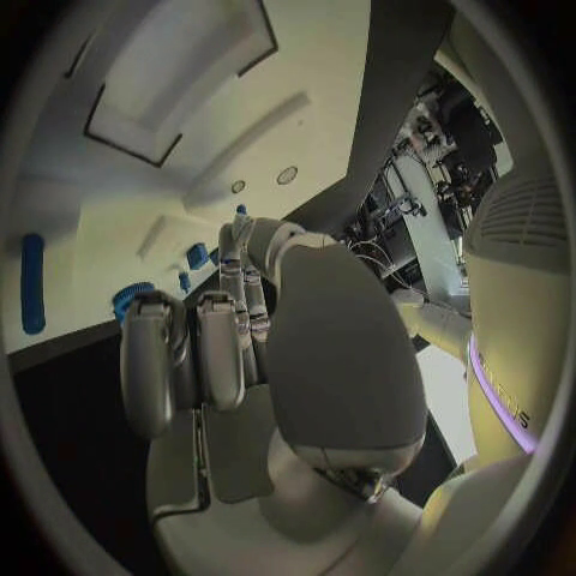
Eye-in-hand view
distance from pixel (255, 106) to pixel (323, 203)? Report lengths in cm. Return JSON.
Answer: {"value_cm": 23.8}
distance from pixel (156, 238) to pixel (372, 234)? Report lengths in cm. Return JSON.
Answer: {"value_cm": 63.0}
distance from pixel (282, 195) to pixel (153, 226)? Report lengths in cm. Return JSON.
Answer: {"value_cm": 13.9}
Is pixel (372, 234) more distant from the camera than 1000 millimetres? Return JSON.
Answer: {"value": false}
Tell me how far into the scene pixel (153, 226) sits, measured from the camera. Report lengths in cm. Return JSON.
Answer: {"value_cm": 10.3}
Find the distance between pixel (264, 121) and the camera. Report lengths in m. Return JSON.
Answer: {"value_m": 0.084}
